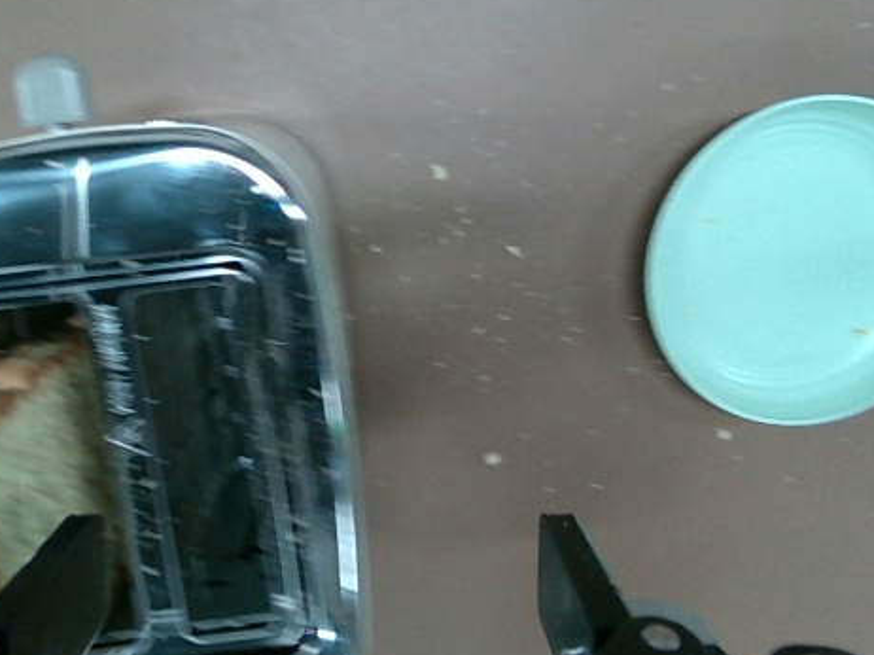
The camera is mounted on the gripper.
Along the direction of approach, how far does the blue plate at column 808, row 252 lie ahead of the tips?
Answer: 0.281 m
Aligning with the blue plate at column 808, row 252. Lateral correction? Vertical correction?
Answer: right by 0.274 m, up by 0.038 m
